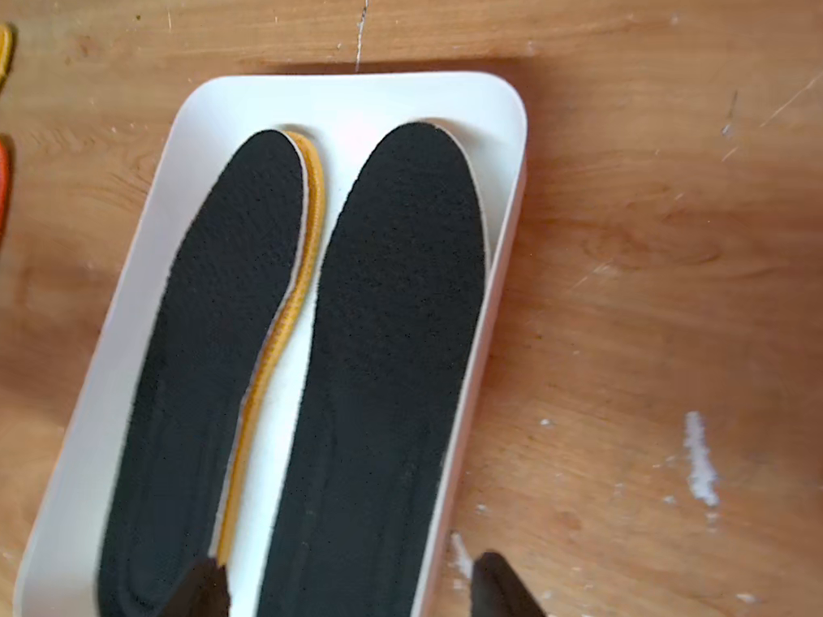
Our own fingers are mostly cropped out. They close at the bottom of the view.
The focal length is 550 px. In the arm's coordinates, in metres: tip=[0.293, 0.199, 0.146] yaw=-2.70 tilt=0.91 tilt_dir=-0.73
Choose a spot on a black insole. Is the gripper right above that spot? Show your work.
Black insole: pixel (402, 277)
Spot straight below the gripper: (508, 533)
Gap right in the image: about -0.030 m
Gap up in the image: about 0.094 m
Image right, in the arm's axes = (cos(yaw), sin(yaw)) = (cos(-2.70), sin(-2.70)) = (-0.904, -0.427)
Image up, in the arm's axes = (-sin(yaw), cos(yaw)) = (0.427, -0.904)
Move = gap right * image right + gap up * image up = -0.030 * (-0.904, -0.427) + 0.094 * (0.427, -0.904) = (0.067, -0.072) m
Goal = tip + move = (0.293, 0.199) + (0.067, -0.072) = (0.360, 0.127) m
Length of the move = sqrt(0.067^2 + (-0.072)^2) = 0.098 m
Lined up (within 0.02 m)? 0.098 >= 0.02, so no
